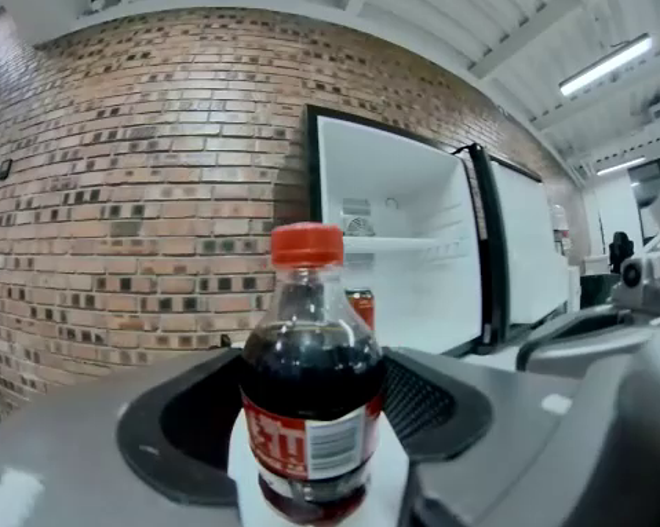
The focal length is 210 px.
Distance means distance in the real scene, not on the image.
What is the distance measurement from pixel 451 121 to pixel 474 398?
1549mm

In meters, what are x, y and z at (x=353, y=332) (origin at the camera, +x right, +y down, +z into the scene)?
(0.011, 0.031, 0.094)

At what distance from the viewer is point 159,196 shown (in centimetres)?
51.1

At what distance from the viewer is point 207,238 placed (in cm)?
56.9

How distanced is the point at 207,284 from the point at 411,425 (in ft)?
2.068

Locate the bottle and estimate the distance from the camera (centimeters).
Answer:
(312, 384), 7.9 centimeters

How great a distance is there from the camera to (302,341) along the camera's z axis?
0.084 meters

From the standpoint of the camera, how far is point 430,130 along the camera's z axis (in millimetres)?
973

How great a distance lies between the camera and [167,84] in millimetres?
500

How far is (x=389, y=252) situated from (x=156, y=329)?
733 mm

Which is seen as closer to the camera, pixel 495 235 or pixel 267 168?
pixel 495 235

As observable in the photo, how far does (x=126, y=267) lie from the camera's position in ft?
1.538

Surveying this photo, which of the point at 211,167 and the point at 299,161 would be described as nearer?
the point at 299,161

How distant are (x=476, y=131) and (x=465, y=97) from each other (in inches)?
13.79

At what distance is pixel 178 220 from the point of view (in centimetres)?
53.5

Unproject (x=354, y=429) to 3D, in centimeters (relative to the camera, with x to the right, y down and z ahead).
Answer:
(1.4, 7.9, 8.7)

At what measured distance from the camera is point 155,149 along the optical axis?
49.9 cm

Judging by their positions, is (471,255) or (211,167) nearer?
(471,255)
